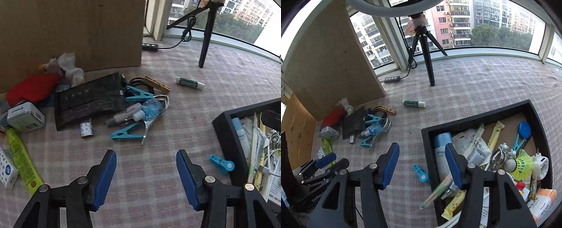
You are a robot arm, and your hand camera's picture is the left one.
[request] Is distance camera to the red cloth at (33,89) smaller than 10 cm? Return a boolean.
[reply] false
[request] What is the direct line distance between the wooden board at (58,14) and the dark pouch at (88,103) (cm)? Tell me briefly.
[reply] Somewhere around 18.8 cm.
[request] Identify whichever of the green-and-white stick at (188,82) and pixel (244,162) lies farther from the camera. Tell me briefly.
[reply] Farther: the green-and-white stick at (188,82)
[request] What's the camera's distance to the dark pouch at (88,103) (cm)? Answer in a sentence.
[reply] I'd say 23.4 cm.
[request] camera distance: pixel (77,75) less than the small blue clip at (222,163)? Return a boolean.
[reply] false
